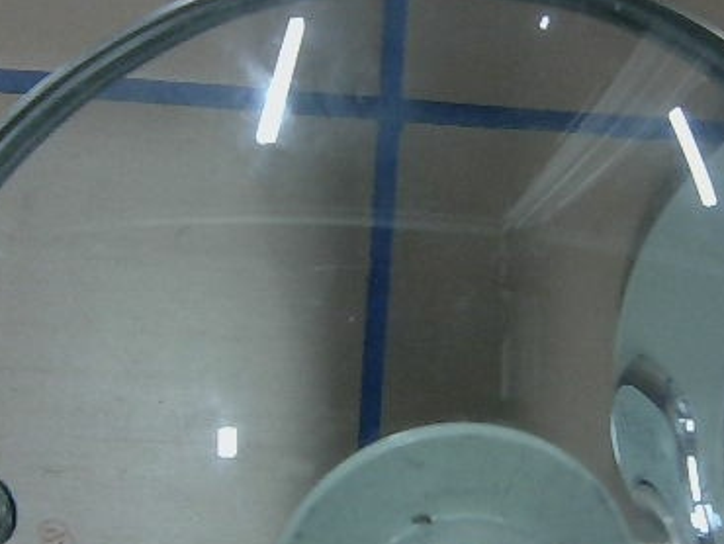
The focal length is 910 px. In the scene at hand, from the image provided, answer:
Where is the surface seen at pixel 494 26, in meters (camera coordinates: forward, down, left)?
(0.395, -0.107, -0.058)

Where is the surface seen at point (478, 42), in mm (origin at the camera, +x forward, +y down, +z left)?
(397, -101, -51)

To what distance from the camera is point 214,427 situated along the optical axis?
424mm

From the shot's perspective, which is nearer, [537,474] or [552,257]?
[537,474]

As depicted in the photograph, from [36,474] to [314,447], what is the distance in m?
0.128

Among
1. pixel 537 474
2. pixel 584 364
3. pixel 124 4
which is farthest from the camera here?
pixel 584 364

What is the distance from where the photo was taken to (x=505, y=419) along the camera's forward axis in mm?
427

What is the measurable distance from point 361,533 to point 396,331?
0.857ft

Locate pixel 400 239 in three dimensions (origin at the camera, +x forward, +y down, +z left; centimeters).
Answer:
(41.1, -1.5, -1.7)

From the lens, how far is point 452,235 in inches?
16.20

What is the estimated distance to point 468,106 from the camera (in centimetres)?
40.2

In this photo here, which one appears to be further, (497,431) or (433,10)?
(433,10)

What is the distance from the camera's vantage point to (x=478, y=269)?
41.4 centimetres

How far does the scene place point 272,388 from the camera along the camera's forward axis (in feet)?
1.384

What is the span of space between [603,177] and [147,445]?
0.800 feet

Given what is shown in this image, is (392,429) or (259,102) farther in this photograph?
(392,429)

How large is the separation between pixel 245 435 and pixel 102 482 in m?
0.070

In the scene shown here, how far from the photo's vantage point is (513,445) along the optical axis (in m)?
0.166

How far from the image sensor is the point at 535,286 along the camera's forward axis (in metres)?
0.416

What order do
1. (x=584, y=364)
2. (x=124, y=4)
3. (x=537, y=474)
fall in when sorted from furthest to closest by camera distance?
(x=584, y=364)
(x=124, y=4)
(x=537, y=474)

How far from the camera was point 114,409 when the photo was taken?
421mm

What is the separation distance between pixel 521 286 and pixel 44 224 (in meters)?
0.214

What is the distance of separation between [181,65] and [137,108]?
0.026m
